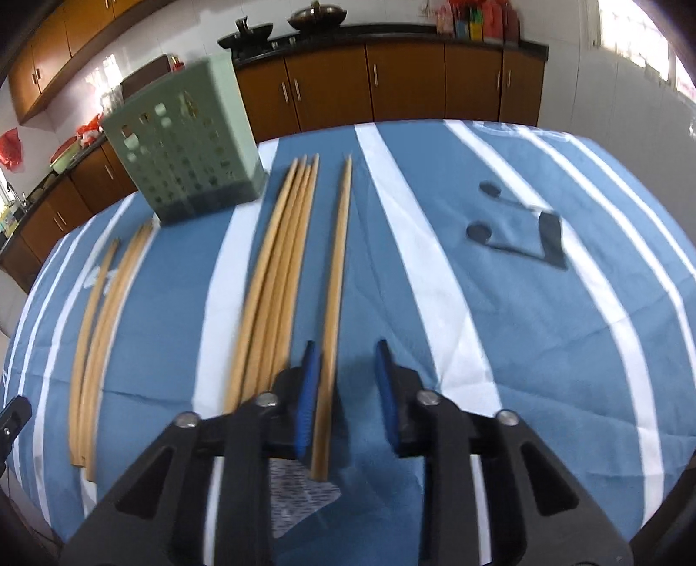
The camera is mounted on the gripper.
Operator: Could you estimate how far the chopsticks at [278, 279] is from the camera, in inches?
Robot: 6.4 inches
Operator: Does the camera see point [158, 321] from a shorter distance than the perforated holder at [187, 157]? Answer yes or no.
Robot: yes
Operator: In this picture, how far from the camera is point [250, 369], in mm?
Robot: 127 millimeters
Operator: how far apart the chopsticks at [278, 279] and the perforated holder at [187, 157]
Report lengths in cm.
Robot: 14.7 centimeters
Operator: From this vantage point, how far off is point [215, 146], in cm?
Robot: 18.3 centimeters
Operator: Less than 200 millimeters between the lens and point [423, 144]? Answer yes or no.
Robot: no
